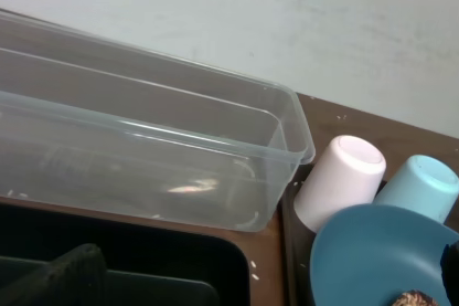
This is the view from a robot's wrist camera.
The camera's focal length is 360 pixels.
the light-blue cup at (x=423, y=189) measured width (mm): 62
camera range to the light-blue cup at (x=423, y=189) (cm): 34
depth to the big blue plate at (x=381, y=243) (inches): 13
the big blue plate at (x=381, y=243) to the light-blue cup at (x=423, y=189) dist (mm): 66
